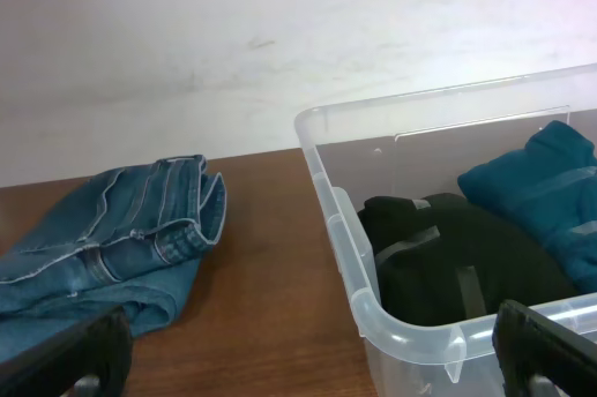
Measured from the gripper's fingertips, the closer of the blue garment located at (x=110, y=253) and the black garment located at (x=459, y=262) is the black garment.
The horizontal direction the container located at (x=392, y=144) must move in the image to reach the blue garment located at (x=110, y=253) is left.
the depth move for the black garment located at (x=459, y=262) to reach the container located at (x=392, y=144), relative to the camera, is farther
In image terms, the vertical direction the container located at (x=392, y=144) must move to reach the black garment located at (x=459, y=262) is down.
